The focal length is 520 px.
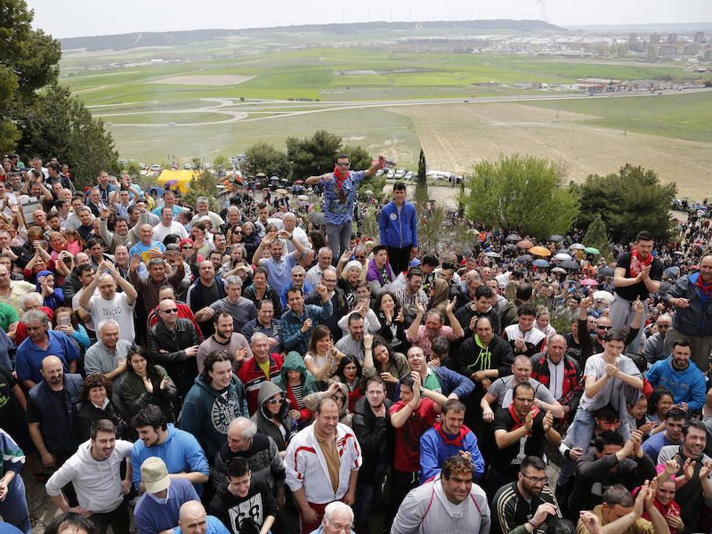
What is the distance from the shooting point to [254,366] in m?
5.66

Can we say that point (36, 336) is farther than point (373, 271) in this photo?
No

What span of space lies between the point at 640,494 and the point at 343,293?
13.9 feet

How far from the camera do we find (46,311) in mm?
6371

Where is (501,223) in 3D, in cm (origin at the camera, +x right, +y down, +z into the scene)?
(1313, -390, 4789)

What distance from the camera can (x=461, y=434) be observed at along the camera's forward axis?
493 centimetres

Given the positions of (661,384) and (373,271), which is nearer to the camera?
(661,384)

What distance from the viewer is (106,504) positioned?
4.54 meters

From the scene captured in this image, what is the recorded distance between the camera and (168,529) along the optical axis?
4.09 meters

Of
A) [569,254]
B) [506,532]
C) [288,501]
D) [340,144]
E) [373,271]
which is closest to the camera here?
[506,532]

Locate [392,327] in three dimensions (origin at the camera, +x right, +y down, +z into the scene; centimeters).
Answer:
(47, 81, 696)

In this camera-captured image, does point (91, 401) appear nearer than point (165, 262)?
Yes

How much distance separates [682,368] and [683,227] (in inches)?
1907

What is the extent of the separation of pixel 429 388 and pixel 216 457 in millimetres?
2338

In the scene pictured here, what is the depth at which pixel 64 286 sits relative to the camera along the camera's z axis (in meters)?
6.82

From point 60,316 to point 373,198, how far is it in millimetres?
47812

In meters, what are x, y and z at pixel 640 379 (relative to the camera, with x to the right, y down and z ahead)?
(2.90, 1.15, 5.46)

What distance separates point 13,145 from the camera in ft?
78.0

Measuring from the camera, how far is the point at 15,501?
456 cm

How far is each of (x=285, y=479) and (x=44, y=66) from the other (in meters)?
31.5

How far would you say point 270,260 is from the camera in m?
8.06

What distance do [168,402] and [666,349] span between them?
6.31 metres

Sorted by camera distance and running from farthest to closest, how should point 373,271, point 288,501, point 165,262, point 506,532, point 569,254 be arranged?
point 569,254
point 373,271
point 165,262
point 288,501
point 506,532
